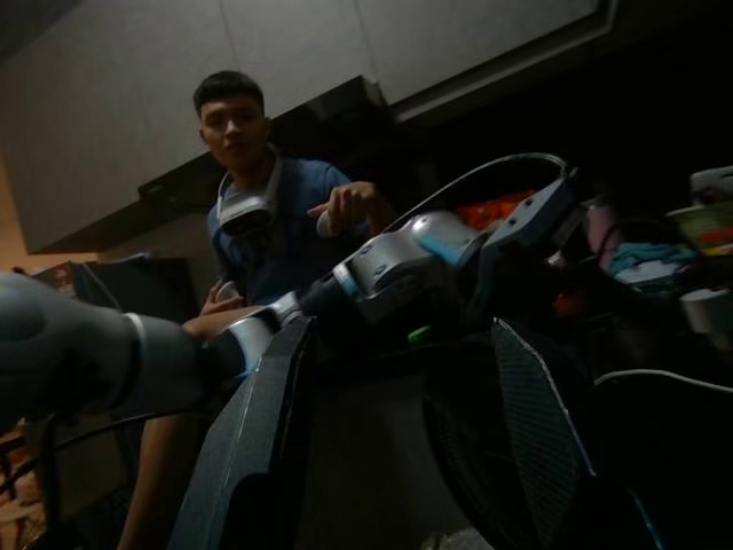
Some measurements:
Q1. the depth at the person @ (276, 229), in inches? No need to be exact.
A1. 42 inches.

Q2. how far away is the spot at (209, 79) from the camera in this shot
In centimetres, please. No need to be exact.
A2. 100 centimetres.

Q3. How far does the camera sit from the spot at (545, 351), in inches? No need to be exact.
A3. 3 inches.

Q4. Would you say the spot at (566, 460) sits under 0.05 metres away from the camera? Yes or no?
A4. No.

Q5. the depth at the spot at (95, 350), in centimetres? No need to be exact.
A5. 28 centimetres.

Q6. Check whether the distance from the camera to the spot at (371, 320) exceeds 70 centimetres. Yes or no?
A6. No.

